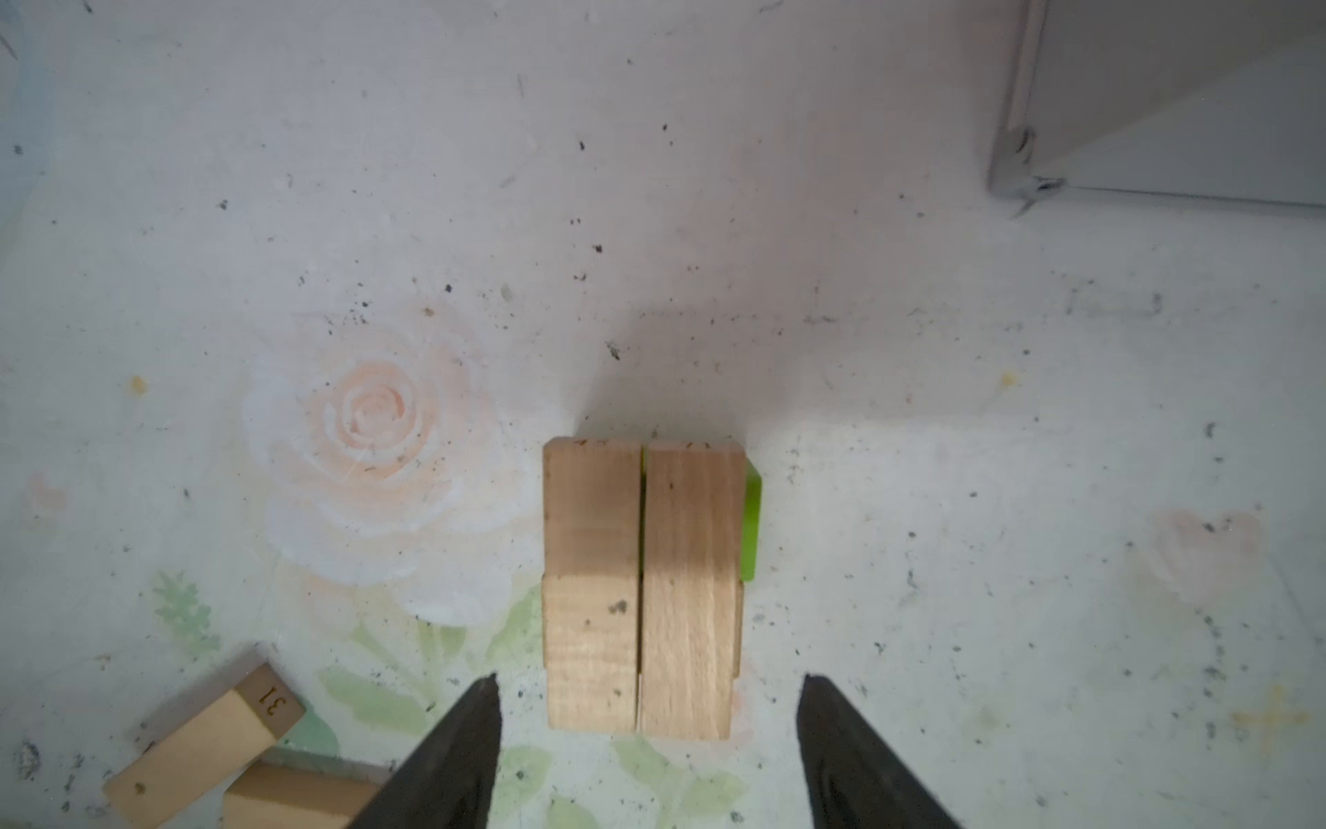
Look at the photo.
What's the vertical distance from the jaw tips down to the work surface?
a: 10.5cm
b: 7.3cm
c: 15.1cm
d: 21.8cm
b
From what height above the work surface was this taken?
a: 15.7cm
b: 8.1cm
a
